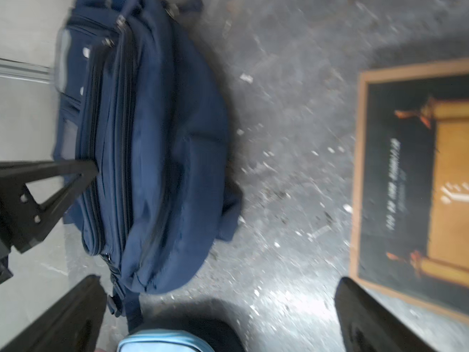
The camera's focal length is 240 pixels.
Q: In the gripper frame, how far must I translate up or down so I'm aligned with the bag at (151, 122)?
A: 0.7 cm up
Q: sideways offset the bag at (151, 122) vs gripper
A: 6.3 cm left
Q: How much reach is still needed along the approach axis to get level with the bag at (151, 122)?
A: 15.2 cm
